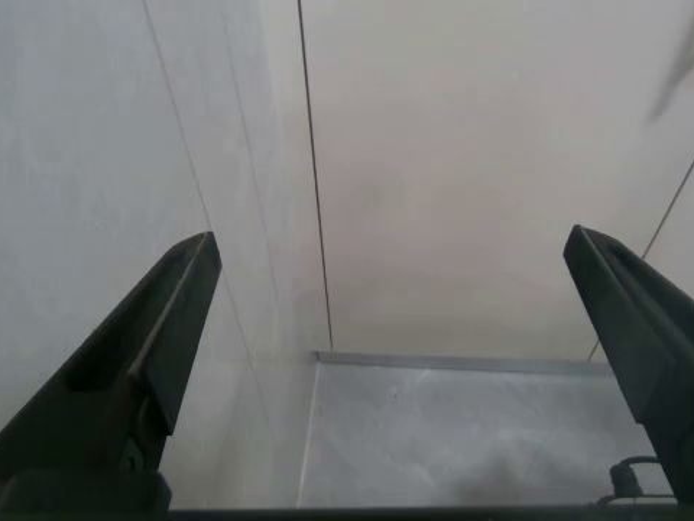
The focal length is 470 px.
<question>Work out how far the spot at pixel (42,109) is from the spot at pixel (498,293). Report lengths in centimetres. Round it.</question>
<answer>57</answer>
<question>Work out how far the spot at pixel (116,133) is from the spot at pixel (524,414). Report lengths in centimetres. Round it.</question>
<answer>74</answer>
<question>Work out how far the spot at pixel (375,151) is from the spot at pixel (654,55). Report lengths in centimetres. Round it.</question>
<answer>26</answer>
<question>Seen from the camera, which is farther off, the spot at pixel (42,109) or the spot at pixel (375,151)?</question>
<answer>spot at pixel (375,151)</answer>
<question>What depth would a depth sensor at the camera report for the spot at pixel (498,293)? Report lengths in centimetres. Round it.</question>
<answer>63</answer>
